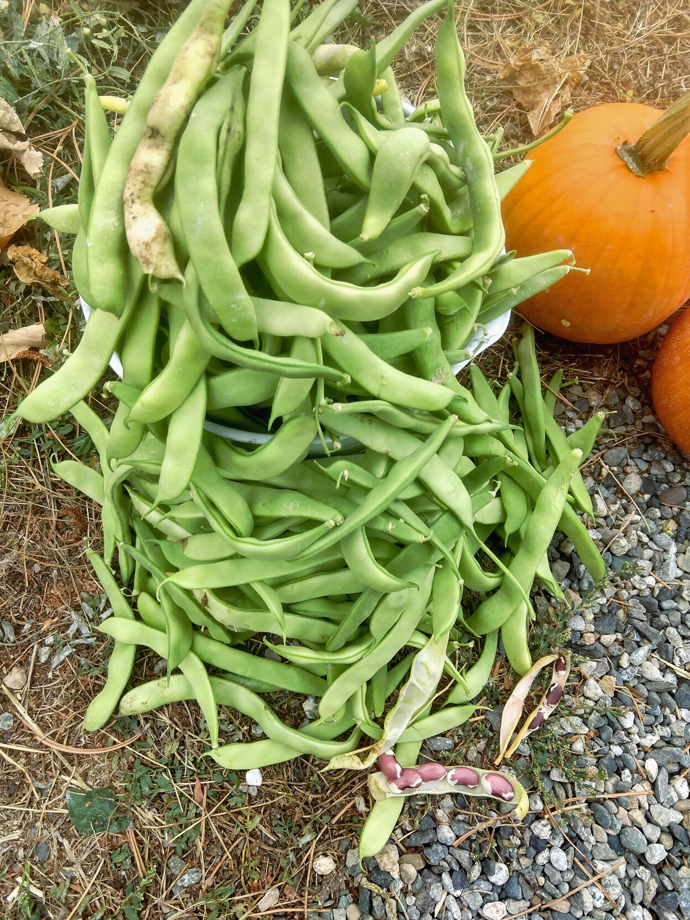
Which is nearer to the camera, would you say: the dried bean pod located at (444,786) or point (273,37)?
Point (273,37)
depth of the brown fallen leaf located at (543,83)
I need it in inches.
31.0 inches
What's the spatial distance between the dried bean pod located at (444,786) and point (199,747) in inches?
8.1 inches
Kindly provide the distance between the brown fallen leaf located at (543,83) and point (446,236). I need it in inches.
12.3 inches
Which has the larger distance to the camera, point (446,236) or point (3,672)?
Point (3,672)
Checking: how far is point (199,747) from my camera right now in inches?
27.5 inches
